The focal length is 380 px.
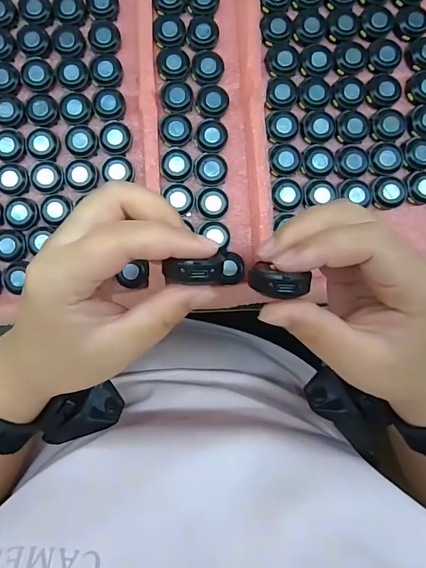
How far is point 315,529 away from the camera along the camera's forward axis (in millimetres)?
232

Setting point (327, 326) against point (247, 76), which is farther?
point (247, 76)

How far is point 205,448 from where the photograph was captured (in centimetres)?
25.8

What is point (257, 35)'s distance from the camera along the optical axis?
324mm

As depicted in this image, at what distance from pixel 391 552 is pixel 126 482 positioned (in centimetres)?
14.0

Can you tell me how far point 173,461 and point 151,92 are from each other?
29.0cm

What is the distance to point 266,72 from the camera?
0.333m

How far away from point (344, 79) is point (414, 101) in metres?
0.066

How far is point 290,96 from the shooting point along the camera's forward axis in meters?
0.332

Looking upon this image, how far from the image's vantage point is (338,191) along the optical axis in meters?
0.348

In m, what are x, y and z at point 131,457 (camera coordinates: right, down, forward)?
(-0.051, 0.100, 0.240)

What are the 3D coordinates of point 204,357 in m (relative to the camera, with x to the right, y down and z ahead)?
(-0.011, 0.066, 0.379)

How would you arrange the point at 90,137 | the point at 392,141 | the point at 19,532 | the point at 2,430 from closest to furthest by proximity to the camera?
the point at 19,532
the point at 2,430
the point at 90,137
the point at 392,141

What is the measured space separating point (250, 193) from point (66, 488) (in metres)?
0.259

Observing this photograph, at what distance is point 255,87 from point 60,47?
181mm

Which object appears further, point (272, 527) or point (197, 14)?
point (197, 14)

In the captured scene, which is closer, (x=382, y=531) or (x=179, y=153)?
(x=382, y=531)

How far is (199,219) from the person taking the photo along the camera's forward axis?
13.42 inches

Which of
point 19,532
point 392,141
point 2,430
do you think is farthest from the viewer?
point 392,141

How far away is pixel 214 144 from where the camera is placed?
32.8cm

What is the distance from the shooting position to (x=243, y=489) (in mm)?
242

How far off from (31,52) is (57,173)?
0.115m

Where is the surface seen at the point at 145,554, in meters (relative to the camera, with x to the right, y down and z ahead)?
(-0.035, 0.131, 0.207)
